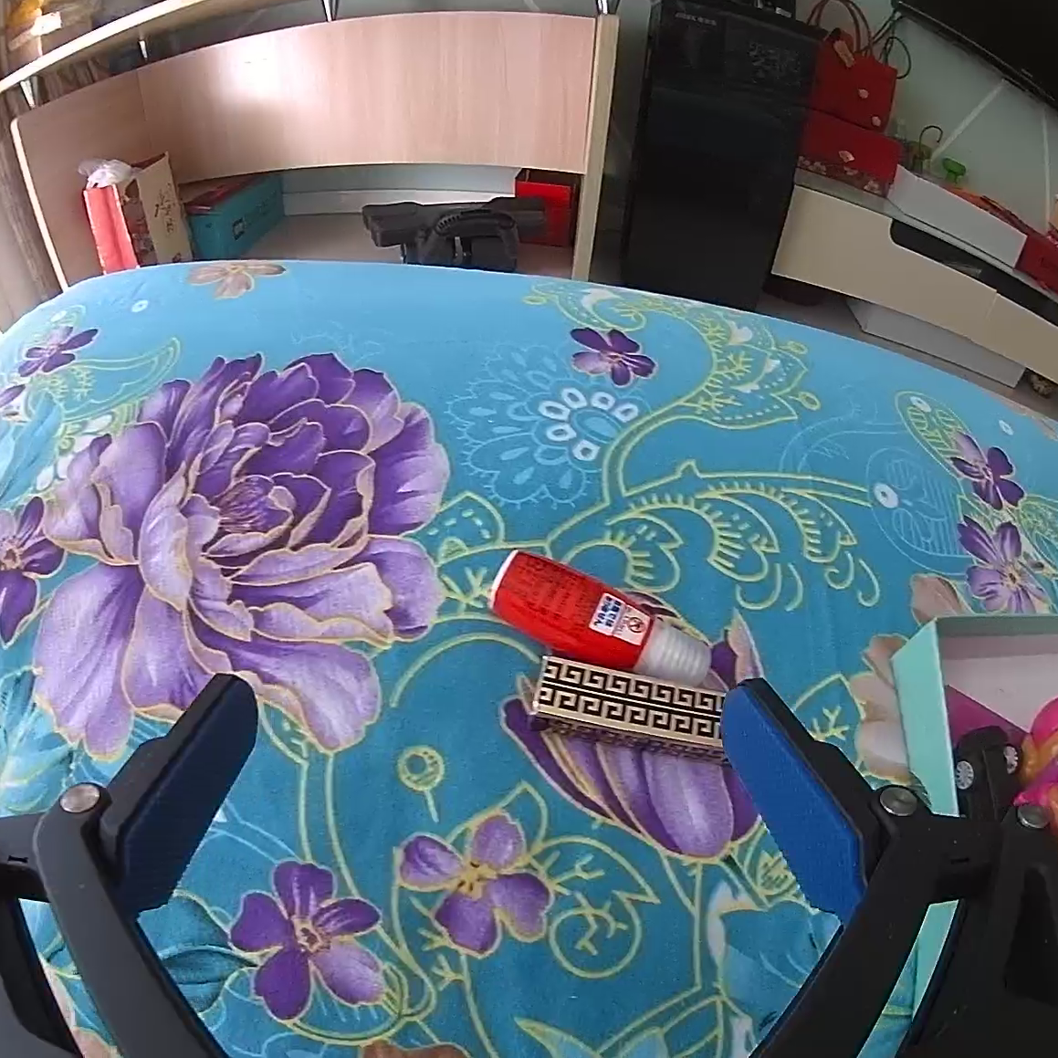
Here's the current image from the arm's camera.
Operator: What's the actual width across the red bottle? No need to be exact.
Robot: 1 in.
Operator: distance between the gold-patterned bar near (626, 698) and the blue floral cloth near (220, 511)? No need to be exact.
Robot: 7 in.
